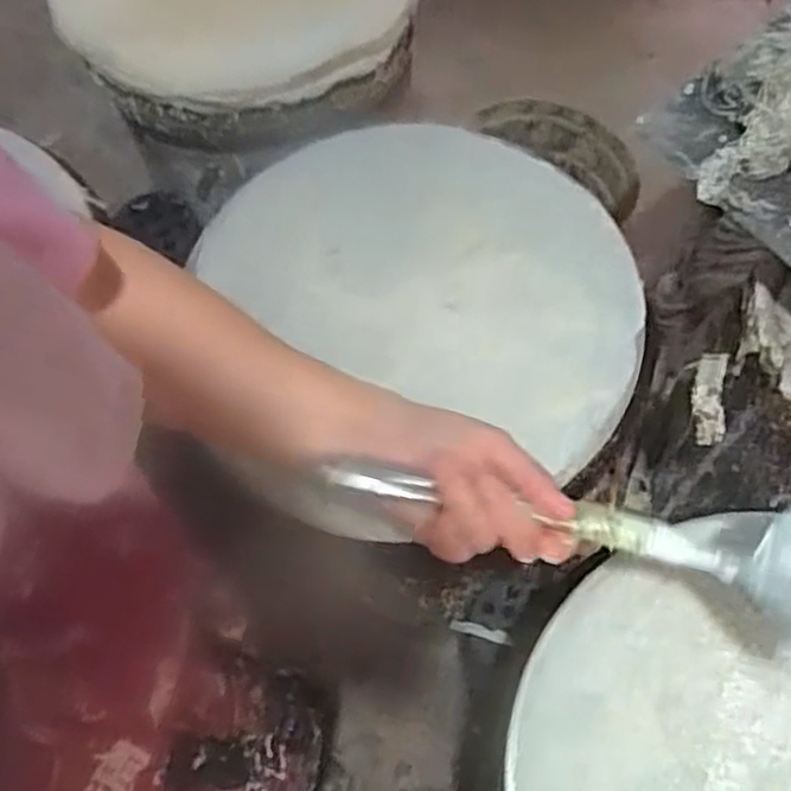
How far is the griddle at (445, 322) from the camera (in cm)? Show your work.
Edges: (189, 268), (636, 268)
Actual span: about 37.7 cm
Apparent span = 636 - 189 = 447 px
Focal length: about 850 px
Distance from the camera = focal length * actual span / apparent span = 850 * 37.7 / 447 = 71.7 cm
